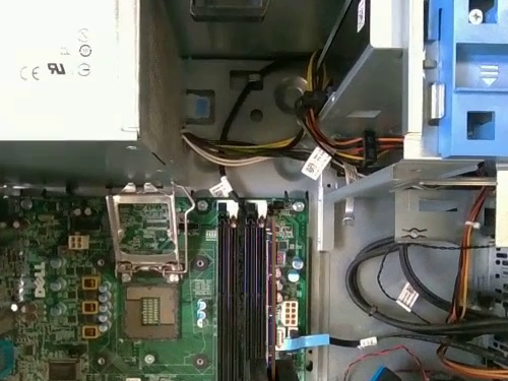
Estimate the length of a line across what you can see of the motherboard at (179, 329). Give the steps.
Real size ≈ 22.9 cm
Endpoints: (3, 335), (307, 326)
Size in pixels = √((307 − 3)² + (335 − 326)²) = 304 px
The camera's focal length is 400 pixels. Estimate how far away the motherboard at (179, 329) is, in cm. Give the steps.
Depth = focal length × real size / size in pixels = 400 × 22.9 / 304 = 30.1 cm
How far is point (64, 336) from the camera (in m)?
0.302
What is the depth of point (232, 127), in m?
0.308
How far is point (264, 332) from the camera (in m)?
0.299
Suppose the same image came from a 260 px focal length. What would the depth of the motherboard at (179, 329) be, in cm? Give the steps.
Depth = focal length × real size / size in pixels = 260 × 22.9 / 304 = 19.6 cm
